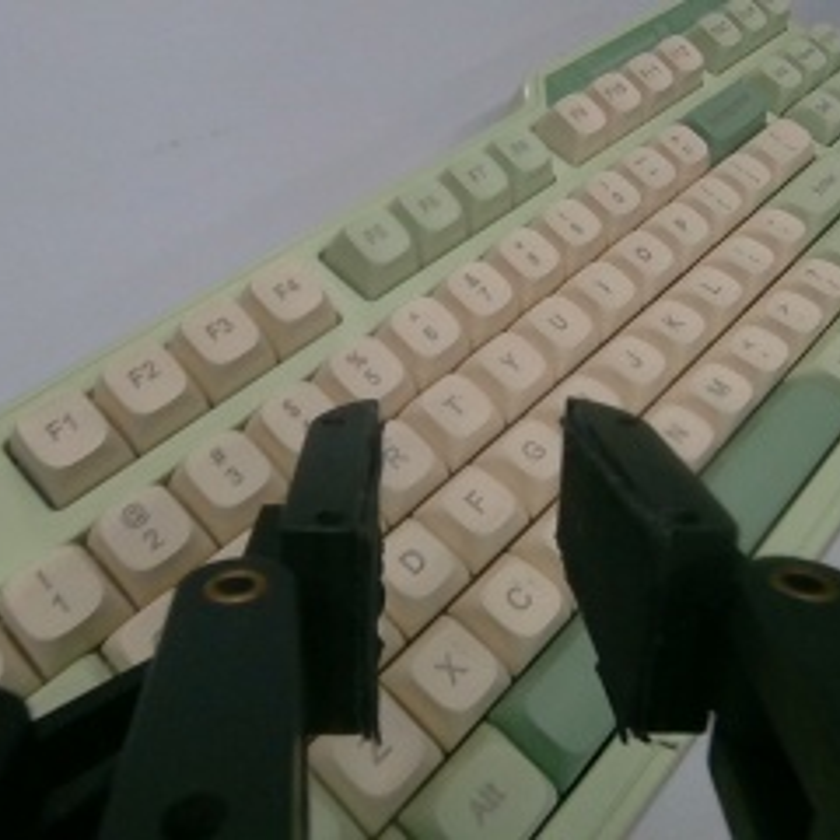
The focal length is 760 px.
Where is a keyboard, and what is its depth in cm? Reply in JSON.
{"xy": [715, 250], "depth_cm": 21.3}
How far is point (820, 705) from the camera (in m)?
0.056
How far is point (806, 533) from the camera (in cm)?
16.5
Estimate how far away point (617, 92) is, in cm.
23.4
